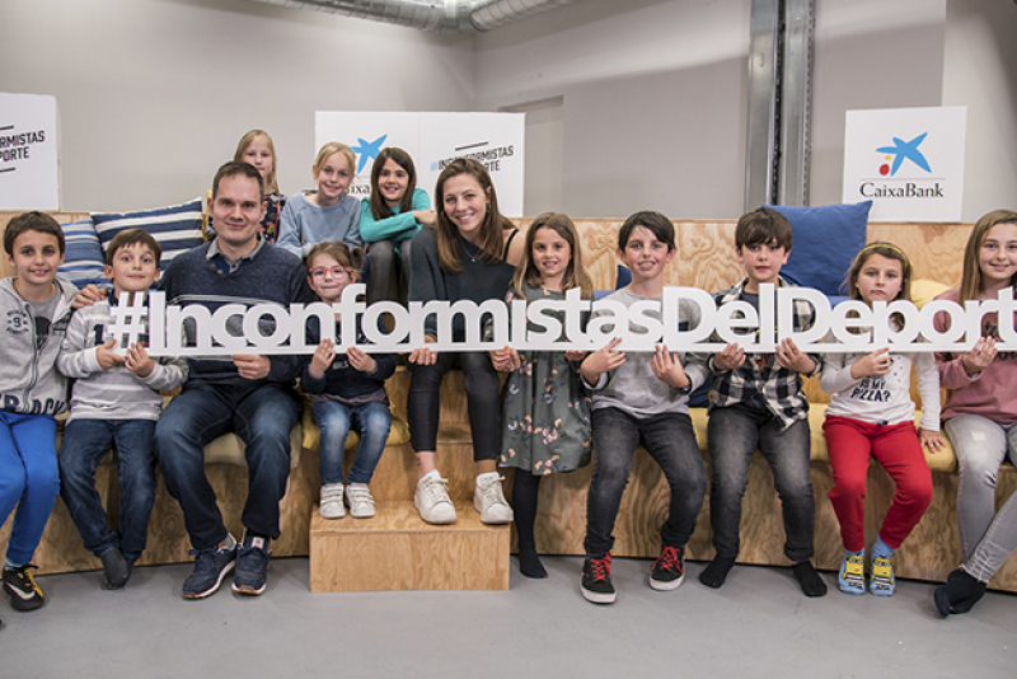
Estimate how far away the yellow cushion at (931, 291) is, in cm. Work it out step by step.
Opposite edges: (916, 306), (947, 285)
Real size: about 13.3 cm
Apparent size = sqrt((947 - 916)^2 + (306 - 285)^2) = 37 px
Focal length: about 720 px
Distance from the camera = focal length * real size / apparent size = 720 * 13.3 / 37 = 258.8 cm
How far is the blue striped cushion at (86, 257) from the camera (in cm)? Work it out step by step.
Opposite edges: (82, 220), (81, 289)
Real size: about 24.4 cm
Apparent size = sqrt((82 - 81)^2 + (289 - 220)^2) = 69 px
Distance from the camera = focal length * real size / apparent size = 720 * 24.4 / 69 = 254.6 cm
